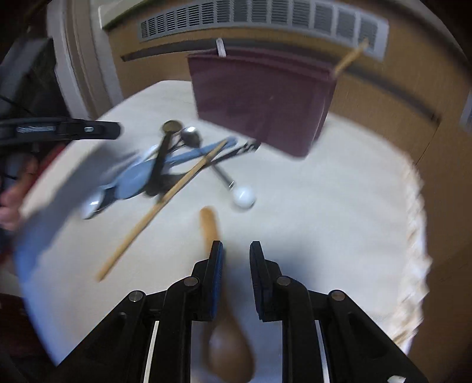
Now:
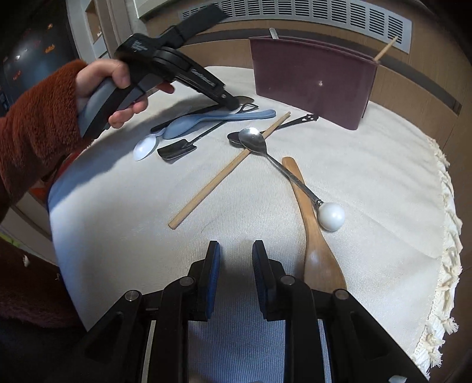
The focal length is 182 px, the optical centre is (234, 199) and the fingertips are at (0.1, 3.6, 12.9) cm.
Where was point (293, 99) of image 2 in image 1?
[236, 123]
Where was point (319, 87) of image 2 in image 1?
[265, 109]
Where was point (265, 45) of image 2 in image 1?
[205, 64]
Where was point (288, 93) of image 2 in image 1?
[231, 117]
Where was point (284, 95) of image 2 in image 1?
[226, 118]
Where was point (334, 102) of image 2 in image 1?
[281, 125]
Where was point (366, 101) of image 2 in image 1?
[319, 122]
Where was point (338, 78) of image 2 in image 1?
[287, 99]
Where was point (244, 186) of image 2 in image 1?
[158, 244]
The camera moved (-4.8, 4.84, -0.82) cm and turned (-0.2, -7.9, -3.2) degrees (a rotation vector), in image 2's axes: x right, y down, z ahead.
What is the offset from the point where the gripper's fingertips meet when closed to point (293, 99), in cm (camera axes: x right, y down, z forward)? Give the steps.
Match in image 1: (236, 123)
Lens distortion: too large to triangulate
Depth by eye ≈ 22.7 cm
Right of the camera ≈ 8.5 cm
Down from the camera ≈ -14.7 cm
From the fingertips = (right, down, depth) − fingertips = (8.5, -14.7, 22.7) − (0.1, 3.6, 12.9) = (8.4, -18.3, 9.8) cm
Between the fingers? no
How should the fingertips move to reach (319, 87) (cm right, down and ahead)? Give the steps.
Match in image 1: (265, 109)
Lens distortion: too large to triangulate
Depth by eye ≈ 18.3 cm
Right of the camera ≈ 10.9 cm
Down from the camera ≈ -14.5 cm
From the fingertips = (right, down, depth) − fingertips = (10.9, -14.5, 18.3) − (0.1, 3.6, 12.9) = (10.8, -18.1, 5.4) cm
Between the fingers? no
